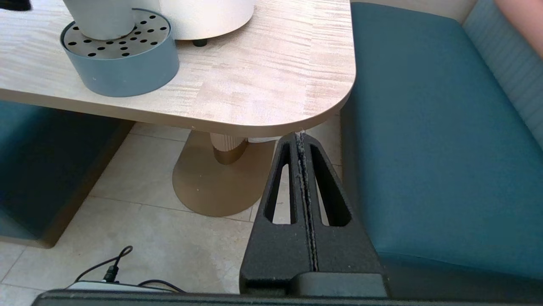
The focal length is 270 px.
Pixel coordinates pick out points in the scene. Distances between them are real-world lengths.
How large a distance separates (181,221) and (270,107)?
783mm

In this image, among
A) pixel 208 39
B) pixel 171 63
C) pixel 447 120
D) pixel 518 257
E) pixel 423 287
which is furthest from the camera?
pixel 447 120

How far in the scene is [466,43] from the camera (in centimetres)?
108.2

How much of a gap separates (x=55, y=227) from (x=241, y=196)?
0.617m

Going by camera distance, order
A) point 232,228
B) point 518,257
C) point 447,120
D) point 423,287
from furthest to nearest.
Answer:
point 232,228
point 447,120
point 423,287
point 518,257

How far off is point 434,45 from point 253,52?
3.184ft

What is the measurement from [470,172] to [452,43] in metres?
0.665

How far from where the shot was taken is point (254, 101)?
0.334 m

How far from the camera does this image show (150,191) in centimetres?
103.8

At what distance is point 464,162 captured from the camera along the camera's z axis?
27.41 inches

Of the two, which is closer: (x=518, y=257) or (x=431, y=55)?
(x=518, y=257)

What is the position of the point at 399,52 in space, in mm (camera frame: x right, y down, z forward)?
(467, -377, 1007)

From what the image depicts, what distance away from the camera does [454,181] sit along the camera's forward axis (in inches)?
25.89

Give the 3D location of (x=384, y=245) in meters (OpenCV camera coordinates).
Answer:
(0.232, 0.191, 0.567)

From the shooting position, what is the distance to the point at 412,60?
97.5 centimetres

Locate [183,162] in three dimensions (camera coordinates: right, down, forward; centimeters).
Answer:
(-37.5, 3.7, 112.9)

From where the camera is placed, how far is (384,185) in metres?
0.639

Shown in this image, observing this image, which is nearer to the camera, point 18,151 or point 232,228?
point 18,151

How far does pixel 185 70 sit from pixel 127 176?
34.22 inches

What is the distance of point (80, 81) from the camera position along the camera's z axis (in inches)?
13.22

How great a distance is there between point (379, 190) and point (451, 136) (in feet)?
0.996

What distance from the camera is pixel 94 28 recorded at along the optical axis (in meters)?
0.300

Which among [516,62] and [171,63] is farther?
[516,62]
